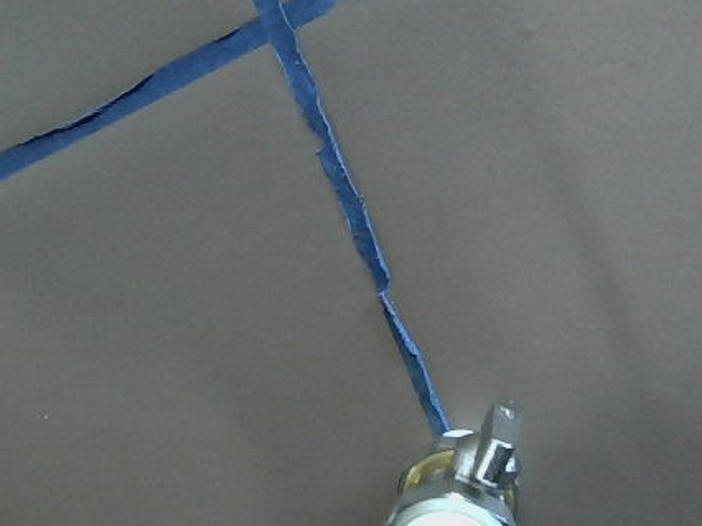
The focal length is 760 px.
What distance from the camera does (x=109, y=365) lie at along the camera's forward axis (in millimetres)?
312

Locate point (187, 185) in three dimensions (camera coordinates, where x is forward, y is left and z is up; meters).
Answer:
(0.298, 0.063, 0.029)

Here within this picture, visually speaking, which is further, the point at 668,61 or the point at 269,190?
the point at 269,190

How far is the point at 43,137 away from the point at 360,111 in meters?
0.13

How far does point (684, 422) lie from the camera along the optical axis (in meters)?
0.26

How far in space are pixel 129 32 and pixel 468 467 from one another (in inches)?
8.04

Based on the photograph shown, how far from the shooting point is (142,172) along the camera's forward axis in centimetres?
30.1

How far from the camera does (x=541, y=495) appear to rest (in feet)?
0.90

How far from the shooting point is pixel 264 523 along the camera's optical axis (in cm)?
30.2

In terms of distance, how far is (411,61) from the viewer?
0.27 meters

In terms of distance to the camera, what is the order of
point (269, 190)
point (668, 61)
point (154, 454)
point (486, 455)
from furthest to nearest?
point (154, 454) → point (269, 190) → point (668, 61) → point (486, 455)

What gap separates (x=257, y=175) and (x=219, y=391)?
0.09m

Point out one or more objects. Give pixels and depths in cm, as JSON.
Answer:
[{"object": "lever", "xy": [495, 444], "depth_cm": 20.9}]

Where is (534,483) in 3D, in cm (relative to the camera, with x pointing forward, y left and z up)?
(27.6, -6.8, -8.2)

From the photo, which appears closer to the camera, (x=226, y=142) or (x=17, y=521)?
(x=226, y=142)

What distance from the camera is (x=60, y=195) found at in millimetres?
310

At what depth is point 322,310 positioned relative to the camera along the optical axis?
0.29 metres

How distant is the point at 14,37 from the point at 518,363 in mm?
232
